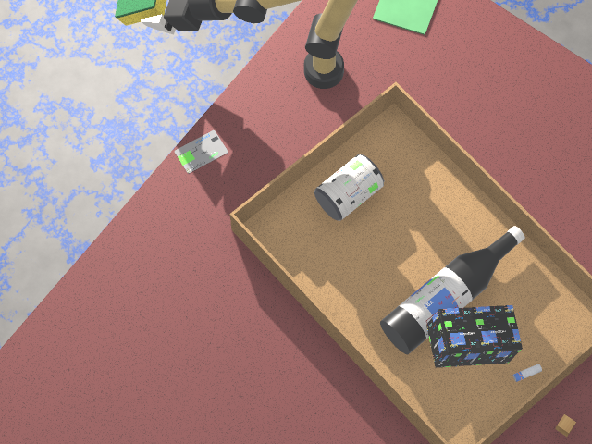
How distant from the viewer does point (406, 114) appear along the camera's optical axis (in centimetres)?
325.4

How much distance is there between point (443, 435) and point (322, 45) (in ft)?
2.383

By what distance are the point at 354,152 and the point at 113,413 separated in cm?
65.8

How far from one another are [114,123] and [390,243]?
1223 millimetres

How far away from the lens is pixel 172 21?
314.6 cm

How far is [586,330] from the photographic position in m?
3.090

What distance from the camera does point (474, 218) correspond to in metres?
3.175

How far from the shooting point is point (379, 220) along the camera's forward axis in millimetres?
3175

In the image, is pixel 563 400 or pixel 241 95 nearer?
pixel 563 400

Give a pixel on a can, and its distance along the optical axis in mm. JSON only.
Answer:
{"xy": [349, 187], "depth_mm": 3122}

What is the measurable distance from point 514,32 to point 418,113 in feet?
0.921

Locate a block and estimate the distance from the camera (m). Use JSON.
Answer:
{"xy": [565, 425], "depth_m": 3.000}

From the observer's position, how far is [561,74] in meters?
3.291

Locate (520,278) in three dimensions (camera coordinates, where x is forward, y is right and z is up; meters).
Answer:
(3.129, 0.402, -0.102)

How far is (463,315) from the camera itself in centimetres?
297.2

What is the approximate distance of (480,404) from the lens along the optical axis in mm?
3038

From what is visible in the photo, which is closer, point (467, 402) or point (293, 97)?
point (467, 402)

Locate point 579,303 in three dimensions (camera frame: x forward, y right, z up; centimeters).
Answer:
(310.9, 50.5, -14.6)
